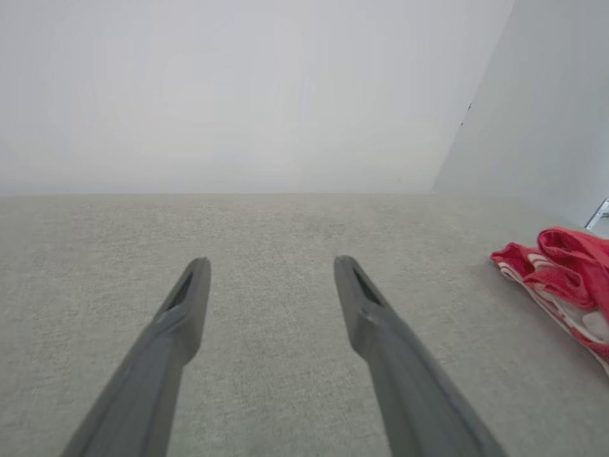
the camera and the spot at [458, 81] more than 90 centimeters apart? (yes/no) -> No.
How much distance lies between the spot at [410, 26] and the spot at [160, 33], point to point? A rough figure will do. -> 41 centimeters.
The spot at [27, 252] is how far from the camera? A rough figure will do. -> 22 centimeters.
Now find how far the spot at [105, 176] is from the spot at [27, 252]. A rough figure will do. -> 27 centimeters.
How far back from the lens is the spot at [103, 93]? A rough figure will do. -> 39 centimeters.
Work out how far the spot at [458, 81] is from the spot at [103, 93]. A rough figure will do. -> 64 centimeters.
